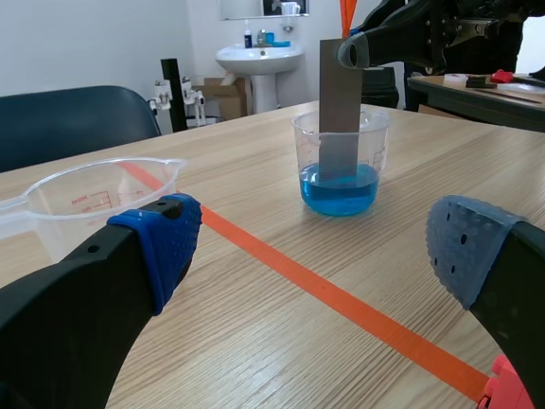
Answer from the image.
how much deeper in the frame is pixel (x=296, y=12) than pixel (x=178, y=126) 492 mm behind.
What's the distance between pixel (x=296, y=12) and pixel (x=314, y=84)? Looks like 478 mm.
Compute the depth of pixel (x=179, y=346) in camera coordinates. Somewhere near 223 mm.
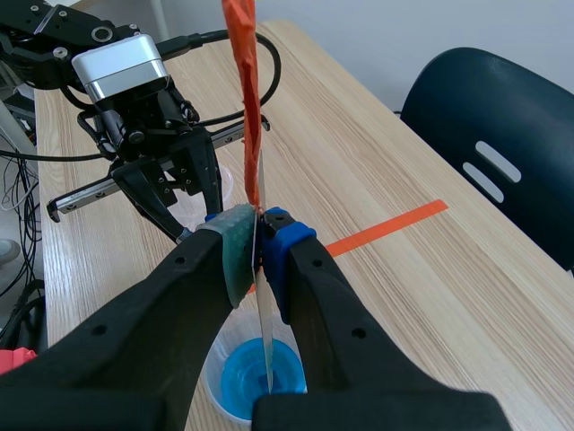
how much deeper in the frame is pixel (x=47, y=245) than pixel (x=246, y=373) 113 mm behind.
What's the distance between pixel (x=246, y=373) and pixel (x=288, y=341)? Looks like 58 mm.
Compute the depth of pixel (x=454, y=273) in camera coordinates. Somewhere near 443 mm.
